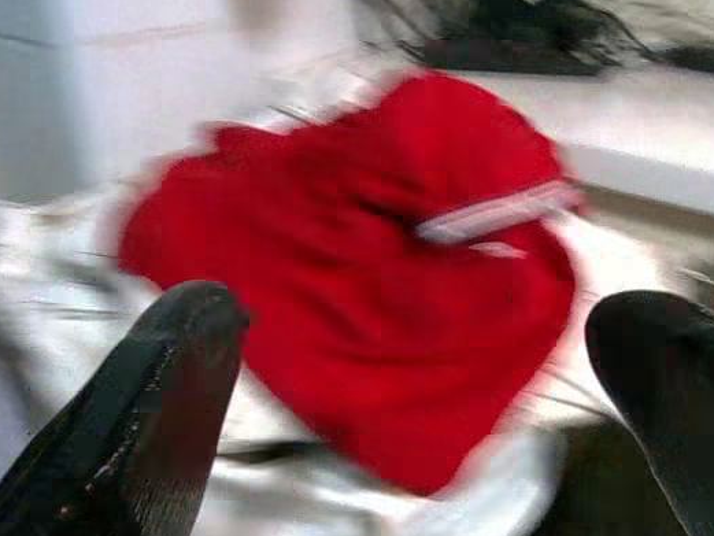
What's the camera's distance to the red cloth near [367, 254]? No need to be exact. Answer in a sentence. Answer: The red cloth near [367, 254] lies at roughly 26 cm from the camera.
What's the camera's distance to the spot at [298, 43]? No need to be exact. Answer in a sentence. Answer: The spot at [298, 43] lies at roughly 52 cm from the camera.
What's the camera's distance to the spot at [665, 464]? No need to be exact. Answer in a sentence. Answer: The spot at [665, 464] lies at roughly 8 cm from the camera.
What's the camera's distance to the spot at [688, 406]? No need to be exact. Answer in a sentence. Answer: The spot at [688, 406] lies at roughly 7 cm from the camera.
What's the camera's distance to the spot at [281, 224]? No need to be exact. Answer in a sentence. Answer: The spot at [281, 224] lies at roughly 28 cm from the camera.
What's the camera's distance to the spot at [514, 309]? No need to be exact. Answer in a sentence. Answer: The spot at [514, 309] lies at roughly 24 cm from the camera.
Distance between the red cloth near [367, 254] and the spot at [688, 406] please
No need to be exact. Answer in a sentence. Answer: The direct distance between the red cloth near [367, 254] and the spot at [688, 406] works out to 20 cm.
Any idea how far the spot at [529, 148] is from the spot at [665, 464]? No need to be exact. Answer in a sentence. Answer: The spot at [665, 464] lies at a distance from the spot at [529, 148] of about 22 cm.
